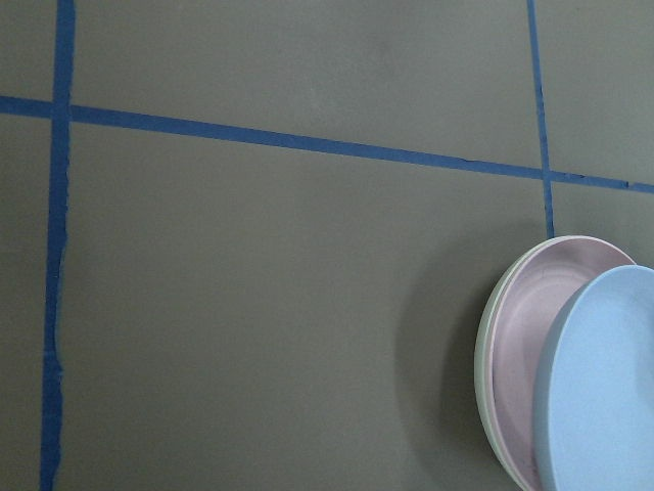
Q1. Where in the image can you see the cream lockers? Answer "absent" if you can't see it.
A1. absent

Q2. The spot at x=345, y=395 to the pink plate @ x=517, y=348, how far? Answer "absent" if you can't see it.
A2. 0.158 m

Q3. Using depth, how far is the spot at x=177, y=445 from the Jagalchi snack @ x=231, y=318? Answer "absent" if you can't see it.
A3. absent

